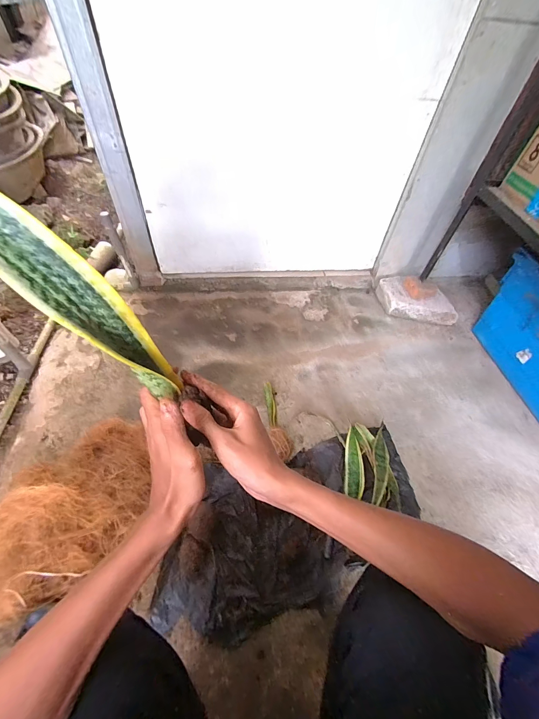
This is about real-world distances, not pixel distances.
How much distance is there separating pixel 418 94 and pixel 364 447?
0.95 metres

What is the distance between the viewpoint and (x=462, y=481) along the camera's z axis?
755 millimetres

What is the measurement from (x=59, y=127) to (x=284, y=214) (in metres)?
1.59

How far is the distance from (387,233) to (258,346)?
2.062 feet

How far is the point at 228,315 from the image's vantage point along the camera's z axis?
1077 mm

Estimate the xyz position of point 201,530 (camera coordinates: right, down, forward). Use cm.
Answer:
(-14.2, 35.9, 63.0)

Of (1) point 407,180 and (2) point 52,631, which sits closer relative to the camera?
(2) point 52,631

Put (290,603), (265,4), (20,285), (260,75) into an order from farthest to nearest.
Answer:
1. (260,75)
2. (265,4)
3. (290,603)
4. (20,285)

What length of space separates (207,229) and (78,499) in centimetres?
84.7

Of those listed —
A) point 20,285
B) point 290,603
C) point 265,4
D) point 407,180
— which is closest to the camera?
point 20,285

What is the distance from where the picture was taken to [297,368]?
3.128ft

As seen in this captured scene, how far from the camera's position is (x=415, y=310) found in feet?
3.62

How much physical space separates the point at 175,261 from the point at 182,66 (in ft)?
1.67

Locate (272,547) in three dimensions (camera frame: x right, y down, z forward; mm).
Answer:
(6, 399, 636)

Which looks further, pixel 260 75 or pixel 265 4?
pixel 260 75

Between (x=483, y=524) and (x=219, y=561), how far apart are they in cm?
60.8

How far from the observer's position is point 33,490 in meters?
0.57

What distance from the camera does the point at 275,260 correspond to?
1.18 meters

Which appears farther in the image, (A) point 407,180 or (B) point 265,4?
(A) point 407,180

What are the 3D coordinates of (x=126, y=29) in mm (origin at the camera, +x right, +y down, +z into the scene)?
(-305, -701, 672)

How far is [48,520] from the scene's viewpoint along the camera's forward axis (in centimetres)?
55.2

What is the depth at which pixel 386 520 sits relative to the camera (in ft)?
0.88

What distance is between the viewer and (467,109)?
0.82m
